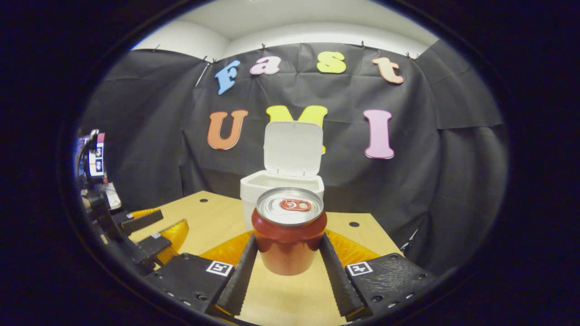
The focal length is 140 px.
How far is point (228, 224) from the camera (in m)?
0.555
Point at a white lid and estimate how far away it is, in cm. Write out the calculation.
Position in the image: (292, 138)
Edge pixels: (263, 146), (321, 150)
Size in the image = √((321 − 263)² + (150 − 146)²) = 58 px
Physical size ≈ 19.5 cm
Depth = focal length × physical size / size in the image = 140 × 19.5 / 58 = 47.1 cm
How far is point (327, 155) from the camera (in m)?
0.752
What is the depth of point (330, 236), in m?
0.117
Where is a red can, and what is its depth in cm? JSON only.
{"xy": [288, 216], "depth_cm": 9.7}
